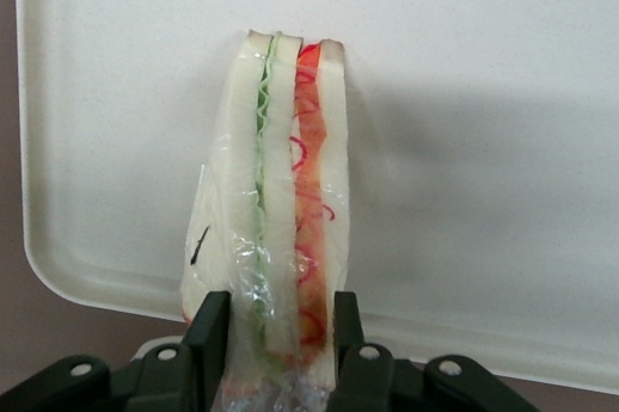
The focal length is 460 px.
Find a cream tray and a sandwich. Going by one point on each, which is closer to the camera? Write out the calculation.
Cream tray: pixel (507, 53), depth ≈ 21.3 cm
Sandwich: pixel (285, 184), depth ≈ 16.6 cm
Depths: 16.6 < 21.3
Closer to the camera: sandwich
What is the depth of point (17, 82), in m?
0.230
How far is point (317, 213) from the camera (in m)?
0.166
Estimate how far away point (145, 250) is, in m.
0.254
